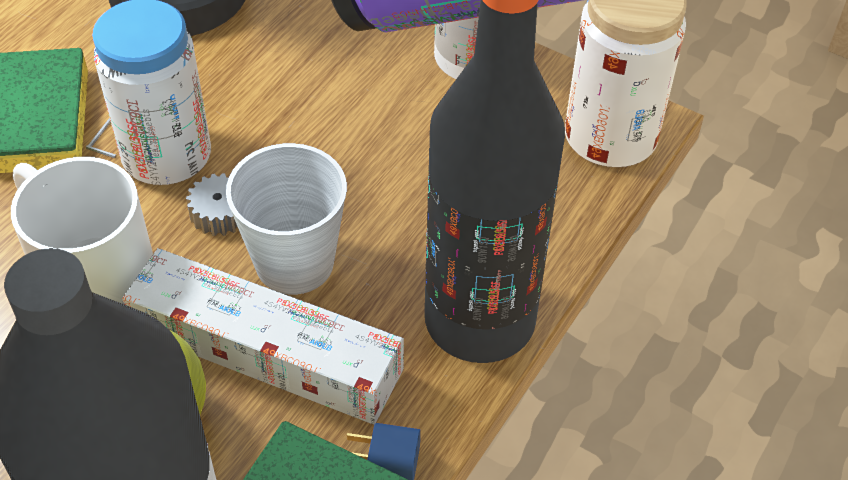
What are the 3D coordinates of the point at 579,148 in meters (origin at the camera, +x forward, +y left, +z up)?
(0.921, -0.116, 0.068)

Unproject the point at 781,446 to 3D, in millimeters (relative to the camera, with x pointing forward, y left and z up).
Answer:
(1827, -527, -305)

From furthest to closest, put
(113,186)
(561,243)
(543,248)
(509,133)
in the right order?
(561,243) > (113,186) > (543,248) > (509,133)

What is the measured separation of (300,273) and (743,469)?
1.16 metres

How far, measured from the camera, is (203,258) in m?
0.87

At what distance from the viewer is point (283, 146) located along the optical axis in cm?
82.5

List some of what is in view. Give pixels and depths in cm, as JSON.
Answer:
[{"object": "mug", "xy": [83, 218], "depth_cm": 85.4}, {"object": "jar", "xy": [152, 91], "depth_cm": 82.8}]

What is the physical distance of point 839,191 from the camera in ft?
7.00

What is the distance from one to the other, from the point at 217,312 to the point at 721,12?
1.83 metres

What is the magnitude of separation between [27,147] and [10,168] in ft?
0.08

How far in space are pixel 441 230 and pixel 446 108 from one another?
8.5 centimetres

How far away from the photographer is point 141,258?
2.667 feet

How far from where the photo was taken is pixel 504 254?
0.73m

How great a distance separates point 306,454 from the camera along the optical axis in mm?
745

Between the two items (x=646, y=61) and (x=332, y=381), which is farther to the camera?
(x=646, y=61)

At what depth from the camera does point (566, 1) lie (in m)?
0.71

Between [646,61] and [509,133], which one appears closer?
[509,133]

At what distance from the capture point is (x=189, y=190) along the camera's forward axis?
883 mm
